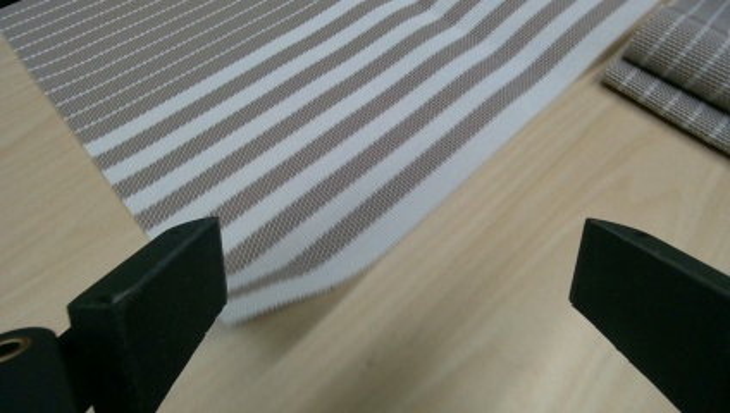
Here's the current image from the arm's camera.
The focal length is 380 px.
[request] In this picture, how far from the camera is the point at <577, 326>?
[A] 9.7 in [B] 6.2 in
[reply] B
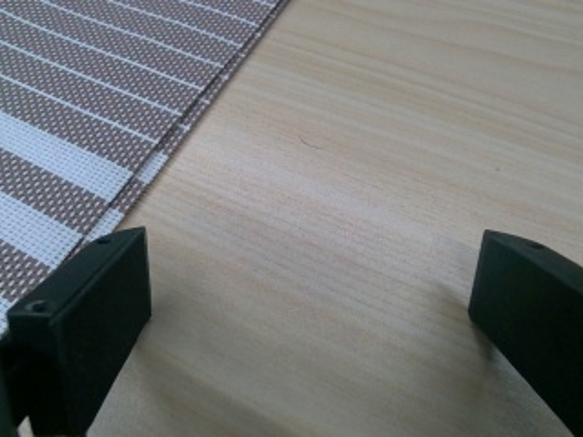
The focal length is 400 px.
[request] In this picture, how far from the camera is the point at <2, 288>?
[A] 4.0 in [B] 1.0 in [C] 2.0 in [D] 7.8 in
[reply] A
